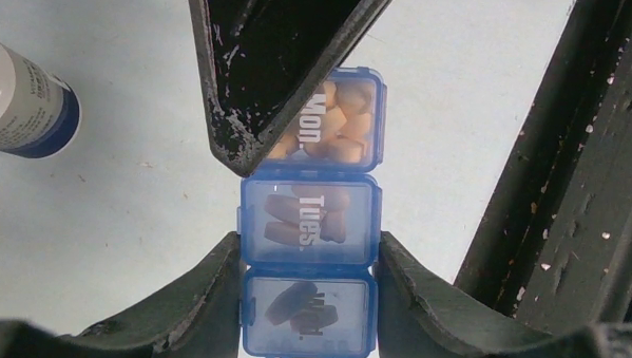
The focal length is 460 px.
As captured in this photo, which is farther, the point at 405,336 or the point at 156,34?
the point at 156,34

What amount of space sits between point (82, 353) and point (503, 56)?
277mm

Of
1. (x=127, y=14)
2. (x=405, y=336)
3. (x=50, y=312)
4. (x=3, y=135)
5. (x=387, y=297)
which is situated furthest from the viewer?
(x=127, y=14)

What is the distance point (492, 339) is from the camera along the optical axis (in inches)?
2.50

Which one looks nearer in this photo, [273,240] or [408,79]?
[273,240]

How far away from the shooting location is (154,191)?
0.263 m

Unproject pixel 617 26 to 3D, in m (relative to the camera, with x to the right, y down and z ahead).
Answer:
(0.182, -0.092, 0.271)

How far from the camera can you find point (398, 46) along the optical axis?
0.888 feet

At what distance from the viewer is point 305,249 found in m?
0.127

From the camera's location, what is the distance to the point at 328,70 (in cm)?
10.8

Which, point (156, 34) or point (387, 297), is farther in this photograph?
point (156, 34)

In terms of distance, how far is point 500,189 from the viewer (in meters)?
0.261

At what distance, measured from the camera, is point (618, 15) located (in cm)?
27.3

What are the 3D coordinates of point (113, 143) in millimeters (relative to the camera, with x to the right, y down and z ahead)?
(-119, -21, 267)

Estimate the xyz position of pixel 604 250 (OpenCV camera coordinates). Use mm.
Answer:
(161, 40, 251)

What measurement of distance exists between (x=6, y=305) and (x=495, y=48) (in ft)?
1.051

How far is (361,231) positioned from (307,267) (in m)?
0.018

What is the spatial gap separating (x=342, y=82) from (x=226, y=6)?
35 mm

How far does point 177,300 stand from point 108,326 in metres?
0.016

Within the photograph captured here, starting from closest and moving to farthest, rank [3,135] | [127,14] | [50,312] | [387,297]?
[387,297], [3,135], [50,312], [127,14]

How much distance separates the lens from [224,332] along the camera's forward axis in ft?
0.339

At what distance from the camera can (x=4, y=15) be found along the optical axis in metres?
0.279

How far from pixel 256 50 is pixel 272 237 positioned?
0.165ft
